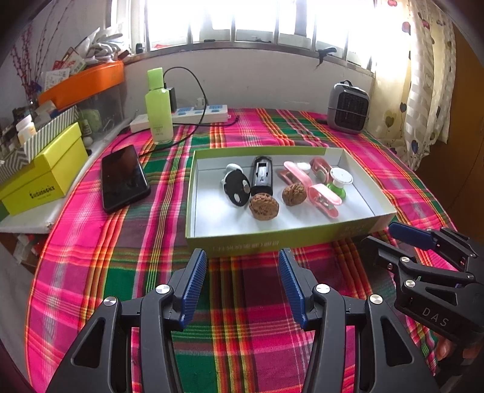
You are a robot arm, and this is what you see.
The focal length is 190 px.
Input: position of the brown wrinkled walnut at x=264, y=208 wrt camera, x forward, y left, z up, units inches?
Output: (7.4, -0.9, -0.1)
